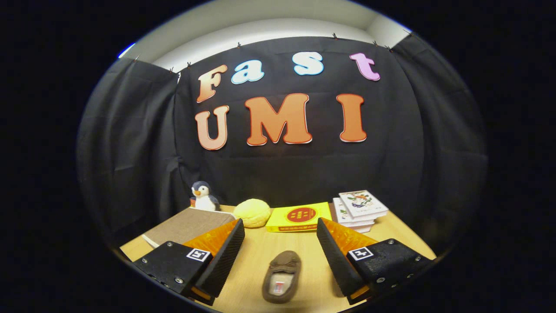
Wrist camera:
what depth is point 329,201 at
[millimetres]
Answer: 790 millimetres
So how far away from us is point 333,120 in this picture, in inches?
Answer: 28.2 inches
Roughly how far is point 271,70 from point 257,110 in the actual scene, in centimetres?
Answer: 31.9 centimetres
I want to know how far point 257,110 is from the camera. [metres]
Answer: 0.761 metres
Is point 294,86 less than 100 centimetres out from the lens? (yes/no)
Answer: Yes
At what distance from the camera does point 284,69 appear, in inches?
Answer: 27.2 inches
